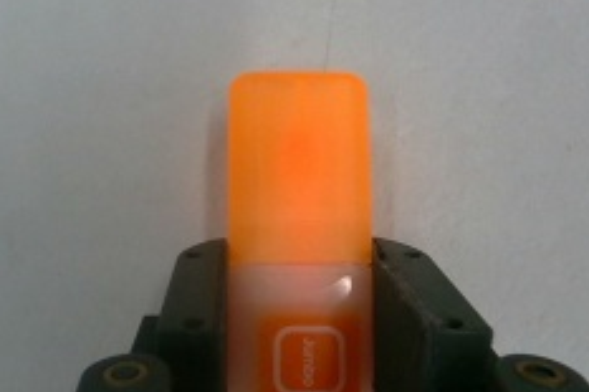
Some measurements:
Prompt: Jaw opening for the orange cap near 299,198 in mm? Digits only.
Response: 22

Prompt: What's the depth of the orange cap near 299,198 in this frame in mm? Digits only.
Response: 85

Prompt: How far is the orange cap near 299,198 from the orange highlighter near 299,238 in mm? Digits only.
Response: 6

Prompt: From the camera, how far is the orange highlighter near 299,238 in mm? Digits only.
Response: 84

